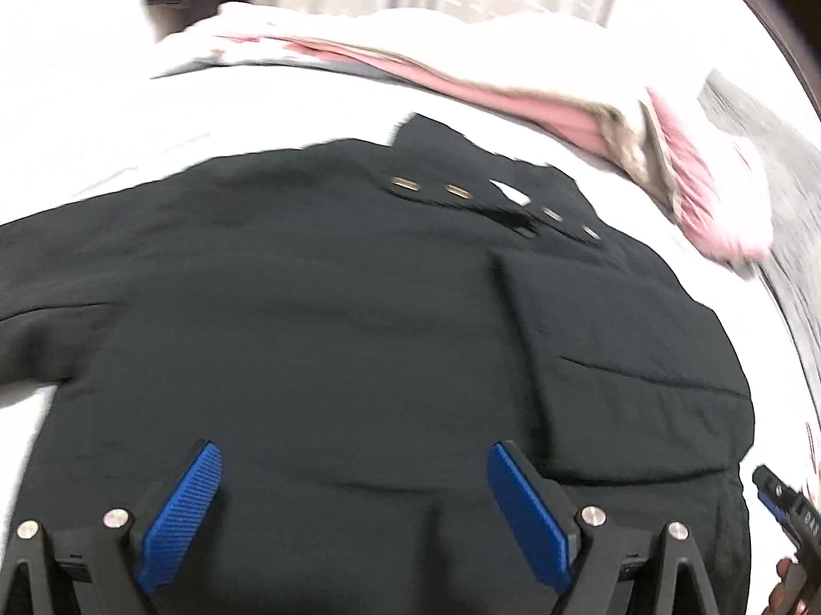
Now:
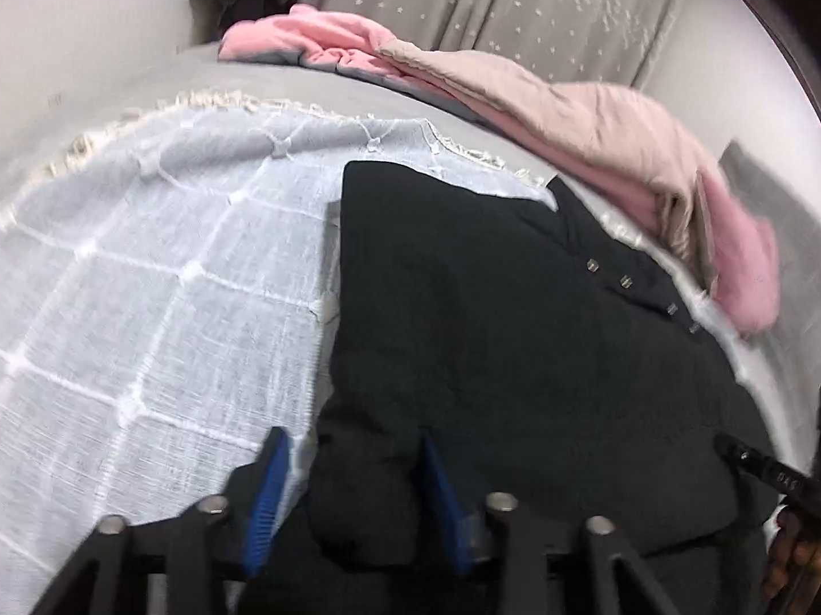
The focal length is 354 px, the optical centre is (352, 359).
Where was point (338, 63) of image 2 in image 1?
[251, 55]
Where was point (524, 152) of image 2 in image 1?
[436, 96]
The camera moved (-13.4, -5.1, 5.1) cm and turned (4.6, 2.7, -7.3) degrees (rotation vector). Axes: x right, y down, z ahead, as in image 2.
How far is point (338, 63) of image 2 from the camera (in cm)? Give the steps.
Match in image 1: (251, 55)
Lens distortion: too large to triangulate
Depth ≈ 48.9 cm
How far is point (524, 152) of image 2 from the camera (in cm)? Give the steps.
Match in image 1: (436, 96)
Lens distortion: too large to triangulate
Depth ≈ 54.6 cm
